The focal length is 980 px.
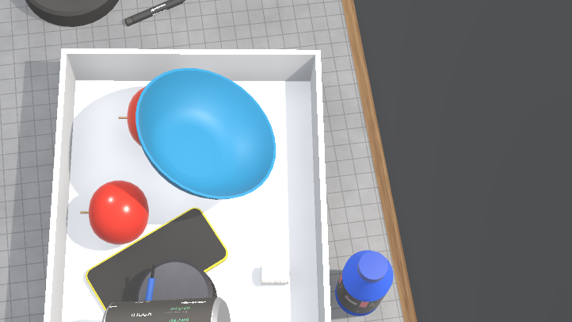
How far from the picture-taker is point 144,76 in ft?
3.914

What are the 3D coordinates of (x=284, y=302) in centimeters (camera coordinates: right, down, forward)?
(-0.2, 16.0, 111.6)

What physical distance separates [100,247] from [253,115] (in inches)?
9.12

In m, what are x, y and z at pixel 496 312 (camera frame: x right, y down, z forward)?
(0.297, 0.214, 1.393)

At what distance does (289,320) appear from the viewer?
1109mm

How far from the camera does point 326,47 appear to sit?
123.8 cm

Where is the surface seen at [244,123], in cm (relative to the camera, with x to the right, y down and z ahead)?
(-4.8, -4.3, 112.9)

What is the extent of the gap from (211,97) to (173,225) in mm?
153

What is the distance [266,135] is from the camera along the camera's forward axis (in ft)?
3.656

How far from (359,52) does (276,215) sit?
1013 mm

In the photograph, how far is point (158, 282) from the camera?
1.068 m

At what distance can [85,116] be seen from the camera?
1.183 m

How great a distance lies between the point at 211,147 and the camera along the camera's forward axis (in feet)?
3.663

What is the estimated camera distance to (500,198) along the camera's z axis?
1.314 m

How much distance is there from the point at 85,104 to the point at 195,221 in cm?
20.3

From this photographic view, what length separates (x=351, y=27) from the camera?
6.981ft

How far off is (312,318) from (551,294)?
0.290 metres
